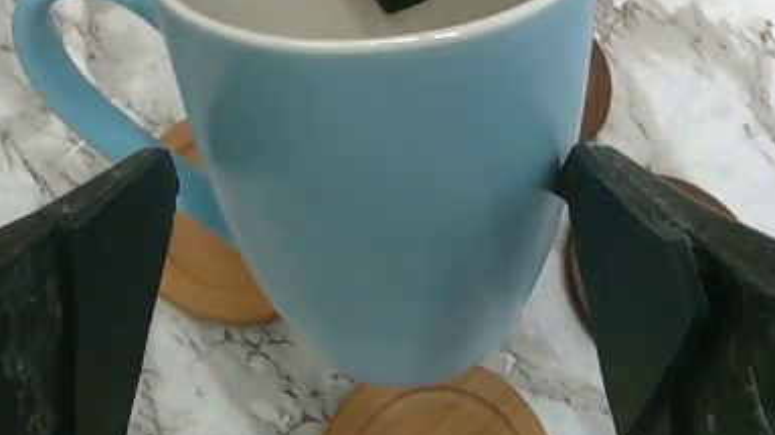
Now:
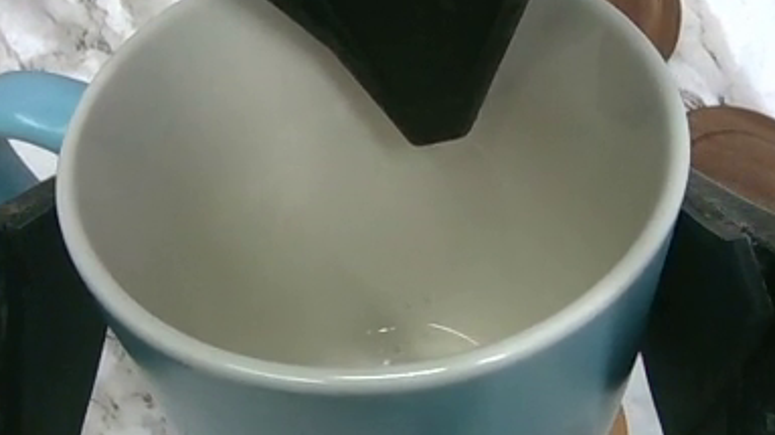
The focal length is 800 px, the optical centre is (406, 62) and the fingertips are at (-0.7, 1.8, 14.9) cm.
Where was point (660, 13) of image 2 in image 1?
[593, 85]
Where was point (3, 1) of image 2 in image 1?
out of view
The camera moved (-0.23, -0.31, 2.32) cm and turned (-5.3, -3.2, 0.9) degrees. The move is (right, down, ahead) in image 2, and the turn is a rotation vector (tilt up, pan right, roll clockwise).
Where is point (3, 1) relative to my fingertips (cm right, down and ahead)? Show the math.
Same point in image 1: out of view, so can't triangulate
Depth by eye ≈ 31.9 cm
Right of the camera = (x − centre x) × depth / focal length = (3 − 406) × 31.9 / 800 = -16.1 cm
Down from the camera = (y − centre y) × depth / focal length = (1 − 62) × 31.9 / 800 = -2.4 cm
From the fingertips = (right, down, depth) − fingertips = (-16.1, -2.4, 31.9) − (-0.7, 1.8, 14.9) = (-15.4, -4.2, 17.0) cm
Between the fingers? no
